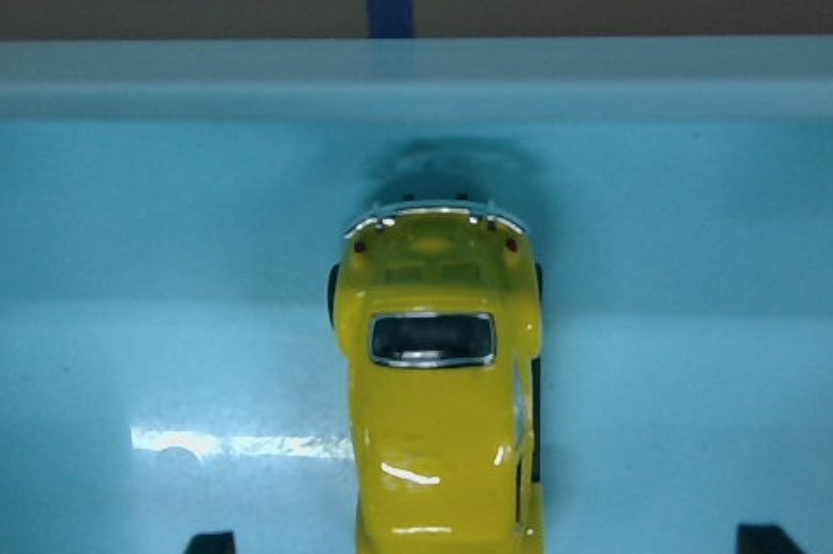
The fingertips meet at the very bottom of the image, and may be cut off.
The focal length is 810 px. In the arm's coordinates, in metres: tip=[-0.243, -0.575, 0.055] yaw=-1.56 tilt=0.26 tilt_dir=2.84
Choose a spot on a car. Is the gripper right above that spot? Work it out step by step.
Car: pixel (435, 286)
Spot straight below the gripper: (484, 487)
Error right in the picture ≈ -0.010 m
Error up in the picture ≈ 0.048 m
Picture right, in the arm's axes = (cos(yaw), sin(yaw)) = (cos(-1.56), sin(-1.56)) = (0.011, -1.000)
Picture up, in the arm's axes = (-sin(yaw), cos(yaw)) = (1.000, 0.011)
Move = error right × picture right + error up × picture up = -0.010 × (0.011, -1.000) + 0.048 × (1.000, 0.011) = (0.048, 0.011) m
Goal = tip + move = (-0.243, -0.575) + (0.048, 0.011) = (-0.195, -0.564) m
Distance to move = √(0.048² + 0.011²) = 0.049 m
Lined up (within 0.02 m)? 0.049 ≥ 0.02, so no
